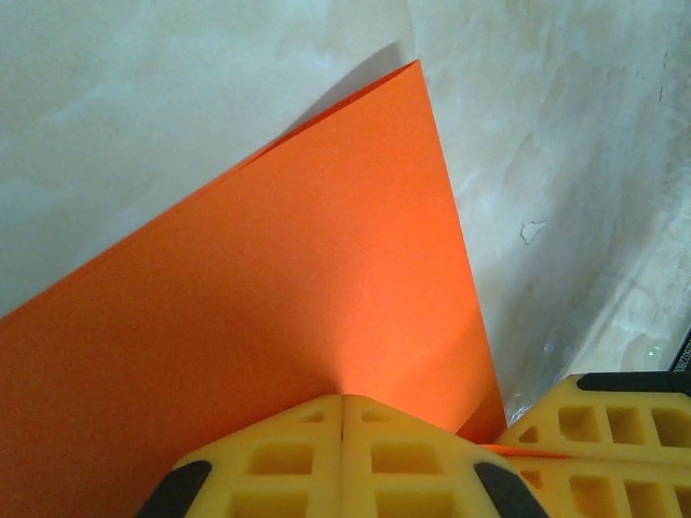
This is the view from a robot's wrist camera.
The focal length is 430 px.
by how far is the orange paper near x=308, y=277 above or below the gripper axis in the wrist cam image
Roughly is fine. 3 centimeters up
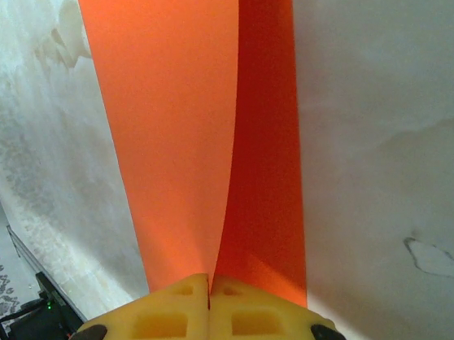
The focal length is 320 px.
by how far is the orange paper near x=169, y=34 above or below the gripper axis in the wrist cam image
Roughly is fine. 7 centimeters up
